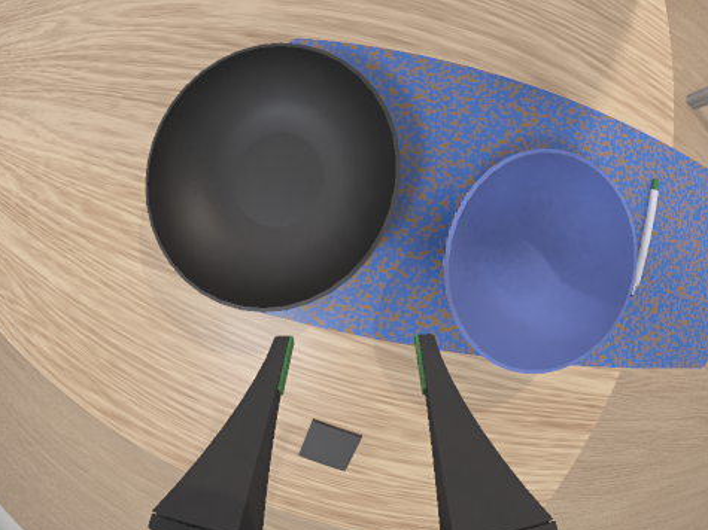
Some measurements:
Does the tile at (330, 445) fall at a range of less than 5 inches from the camera? Reply YES or NO.
=> NO
Does the pen at (646, 232) fall at a range of less than 18 inches from the camera? Reply YES or NO.
=> YES
Does the bowl at (540, 261) fall at a range of less than 4 inches from the camera? Reply YES or NO.
=> NO
